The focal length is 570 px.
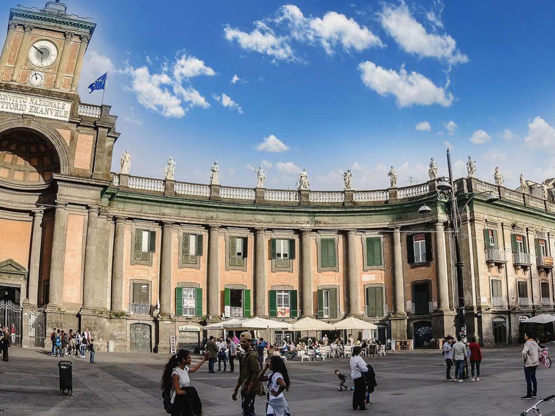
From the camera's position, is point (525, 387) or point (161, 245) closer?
point (525, 387)

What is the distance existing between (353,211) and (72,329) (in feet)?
69.8

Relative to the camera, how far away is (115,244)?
3973 cm

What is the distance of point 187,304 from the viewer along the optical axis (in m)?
40.6

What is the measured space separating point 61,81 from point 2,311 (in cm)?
1630

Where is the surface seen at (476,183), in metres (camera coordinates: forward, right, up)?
(43.32, 15.55, 1.85)

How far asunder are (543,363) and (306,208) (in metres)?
24.1

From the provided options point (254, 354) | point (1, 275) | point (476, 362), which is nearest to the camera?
point (254, 354)

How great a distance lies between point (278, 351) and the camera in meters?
27.0

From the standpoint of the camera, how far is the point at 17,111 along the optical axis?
38731 mm

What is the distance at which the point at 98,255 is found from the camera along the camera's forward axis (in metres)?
37.8

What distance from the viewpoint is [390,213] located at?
4403 centimetres

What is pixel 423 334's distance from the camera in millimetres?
41032

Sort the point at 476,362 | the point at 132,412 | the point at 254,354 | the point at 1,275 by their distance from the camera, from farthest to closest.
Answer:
the point at 1,275, the point at 476,362, the point at 132,412, the point at 254,354

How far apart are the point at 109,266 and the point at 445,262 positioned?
76.9ft

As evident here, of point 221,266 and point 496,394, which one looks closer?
point 496,394

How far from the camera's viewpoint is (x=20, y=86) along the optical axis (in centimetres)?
3932

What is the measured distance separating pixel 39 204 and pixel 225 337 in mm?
16959

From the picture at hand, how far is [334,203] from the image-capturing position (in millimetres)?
44204

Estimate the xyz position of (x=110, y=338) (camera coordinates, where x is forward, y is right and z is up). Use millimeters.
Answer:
(36533, -10241, -8210)

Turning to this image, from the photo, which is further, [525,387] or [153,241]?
[153,241]

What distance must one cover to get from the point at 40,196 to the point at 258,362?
32474 mm

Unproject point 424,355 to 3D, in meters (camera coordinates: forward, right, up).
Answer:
(34.06, 9.08, -9.12)
